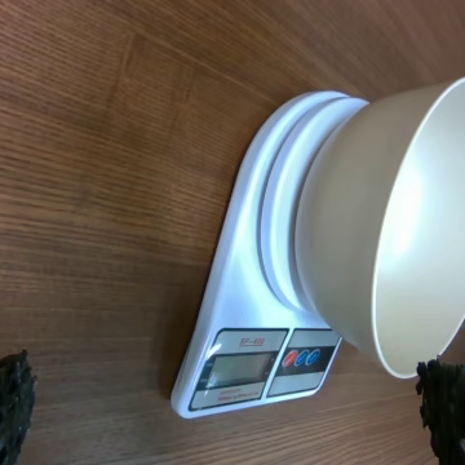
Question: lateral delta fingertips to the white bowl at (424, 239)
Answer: Right: 0.136 meters

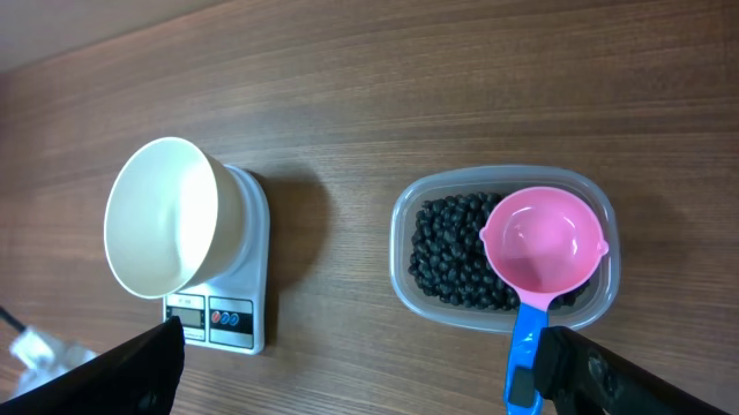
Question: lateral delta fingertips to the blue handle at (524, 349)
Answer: Right: 0.106 meters

